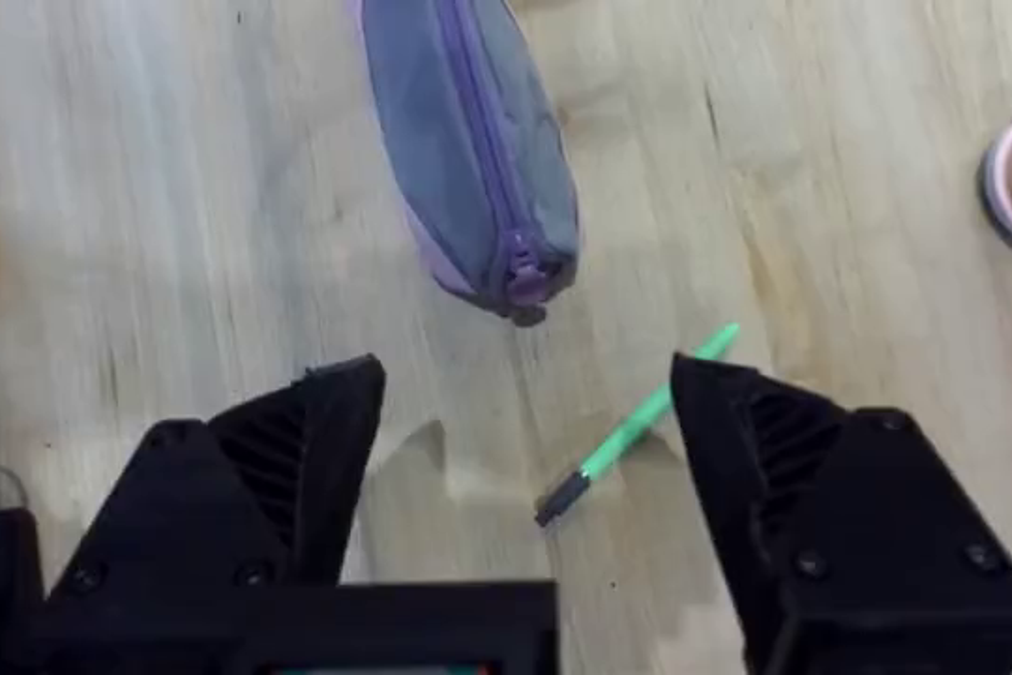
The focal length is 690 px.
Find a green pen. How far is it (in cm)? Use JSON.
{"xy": [596, 465], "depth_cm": 33.7}
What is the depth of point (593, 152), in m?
0.37
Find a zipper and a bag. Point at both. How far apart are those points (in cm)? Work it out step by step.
Zipper: at (525, 282), depth ≈ 30.4 cm
Bag: at (471, 132), depth ≈ 27.9 cm
Offset in the image plane ≈ 6.3 cm
Depth offset = 30.4 − 27.9 = 2.5 cm
Total distance = √(offset in the image plane² + depth offset²) = √(6.3² + 2.5²) = 6.8 cm
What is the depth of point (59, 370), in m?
0.34
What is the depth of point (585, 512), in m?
0.35
